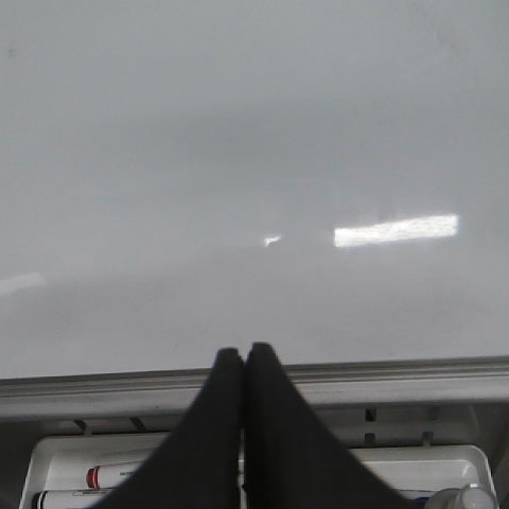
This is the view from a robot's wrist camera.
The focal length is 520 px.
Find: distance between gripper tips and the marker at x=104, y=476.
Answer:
290 mm
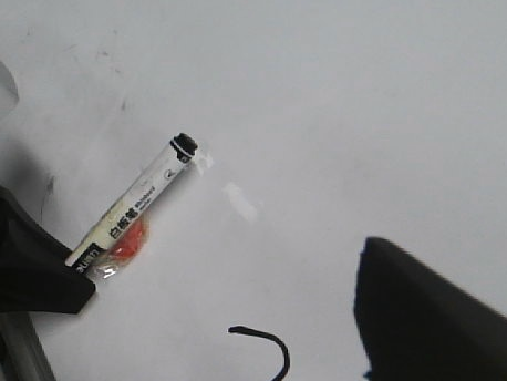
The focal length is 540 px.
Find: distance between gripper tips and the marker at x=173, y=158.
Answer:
179 mm
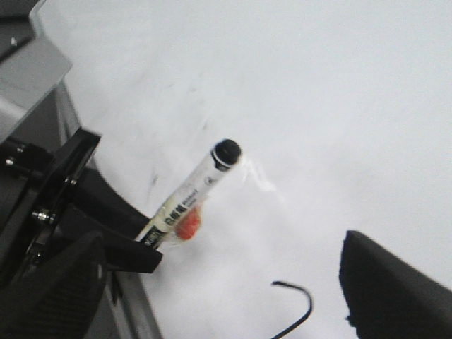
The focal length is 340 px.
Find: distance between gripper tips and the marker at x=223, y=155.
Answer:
65 mm
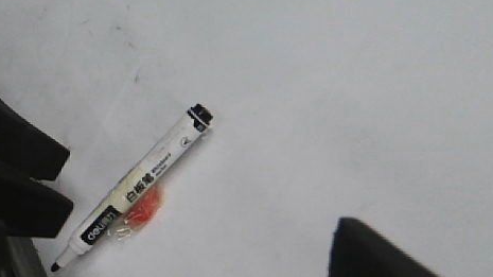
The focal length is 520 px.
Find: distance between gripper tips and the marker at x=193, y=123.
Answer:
179 mm
